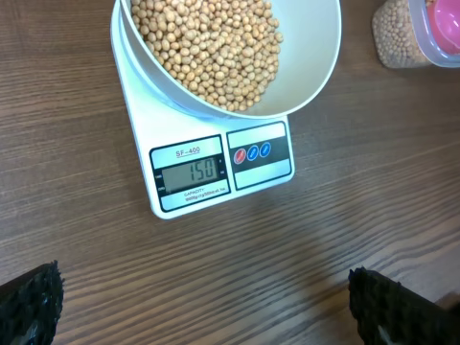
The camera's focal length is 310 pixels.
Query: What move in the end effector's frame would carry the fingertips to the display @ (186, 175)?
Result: 0.9 in left; 1.9 in down; 6.7 in forward
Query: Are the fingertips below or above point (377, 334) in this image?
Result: above
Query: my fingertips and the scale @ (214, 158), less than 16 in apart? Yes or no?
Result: yes
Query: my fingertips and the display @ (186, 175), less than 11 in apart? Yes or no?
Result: yes
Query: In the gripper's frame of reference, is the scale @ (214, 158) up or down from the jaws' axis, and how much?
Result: 1.5 in down
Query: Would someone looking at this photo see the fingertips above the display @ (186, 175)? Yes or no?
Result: no
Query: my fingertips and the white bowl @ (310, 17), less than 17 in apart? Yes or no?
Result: yes
